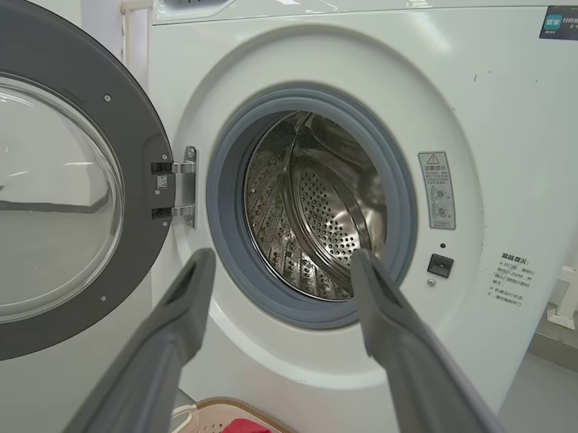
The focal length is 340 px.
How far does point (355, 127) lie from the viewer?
1.258ft

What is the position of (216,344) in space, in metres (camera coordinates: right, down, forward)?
(-0.125, 0.217, 0.588)

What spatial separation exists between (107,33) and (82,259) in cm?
142.2

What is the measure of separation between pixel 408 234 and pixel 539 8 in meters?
0.228

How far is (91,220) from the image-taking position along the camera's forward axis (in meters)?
0.450

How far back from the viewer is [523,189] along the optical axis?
0.995ft

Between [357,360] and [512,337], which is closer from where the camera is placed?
[512,337]

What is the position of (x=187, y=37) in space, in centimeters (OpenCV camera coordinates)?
(-14.9, -26.1, 47.8)

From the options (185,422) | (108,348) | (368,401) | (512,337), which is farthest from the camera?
(108,348)

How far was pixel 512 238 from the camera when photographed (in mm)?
316

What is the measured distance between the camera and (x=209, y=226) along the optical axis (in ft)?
1.850

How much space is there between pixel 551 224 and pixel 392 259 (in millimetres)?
150

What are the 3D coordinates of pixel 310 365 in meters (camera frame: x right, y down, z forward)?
(0.029, 0.212, 0.503)

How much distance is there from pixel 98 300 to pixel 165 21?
0.435 m

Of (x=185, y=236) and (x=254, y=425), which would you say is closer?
(x=254, y=425)

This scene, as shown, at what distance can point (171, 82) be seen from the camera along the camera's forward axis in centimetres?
51.4

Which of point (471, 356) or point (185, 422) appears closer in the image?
point (471, 356)

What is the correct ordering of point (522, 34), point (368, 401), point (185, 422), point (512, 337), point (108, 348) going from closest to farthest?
1. point (522, 34)
2. point (512, 337)
3. point (368, 401)
4. point (185, 422)
5. point (108, 348)

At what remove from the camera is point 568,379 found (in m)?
1.011

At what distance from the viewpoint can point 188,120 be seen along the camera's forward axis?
527mm

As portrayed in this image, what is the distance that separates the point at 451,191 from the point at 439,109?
8.2cm

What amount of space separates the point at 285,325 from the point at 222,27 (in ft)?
1.416

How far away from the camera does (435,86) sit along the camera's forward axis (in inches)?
12.64
